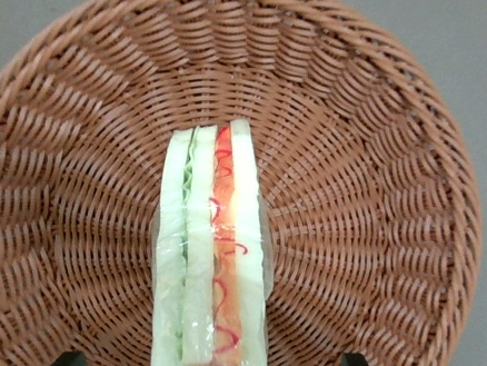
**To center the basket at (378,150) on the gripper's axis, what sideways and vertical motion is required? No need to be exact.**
right 94 mm and up 78 mm

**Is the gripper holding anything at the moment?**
No, the gripper doesn't appear to be holding anything.

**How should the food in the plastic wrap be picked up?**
Grip it gently by its sides so the soft bread and filling don't get squashed.

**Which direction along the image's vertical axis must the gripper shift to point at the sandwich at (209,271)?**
up

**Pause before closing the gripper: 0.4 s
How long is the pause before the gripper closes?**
0.4 seconds

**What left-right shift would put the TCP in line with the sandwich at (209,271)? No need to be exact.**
left 5 mm

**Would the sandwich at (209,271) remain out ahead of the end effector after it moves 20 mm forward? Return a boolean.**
true

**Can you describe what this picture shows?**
A wrapped sandwich with layered fillings lies in a round brown woven basket on a grey surface, with the dark gripper tips just visible at the bottom edge.

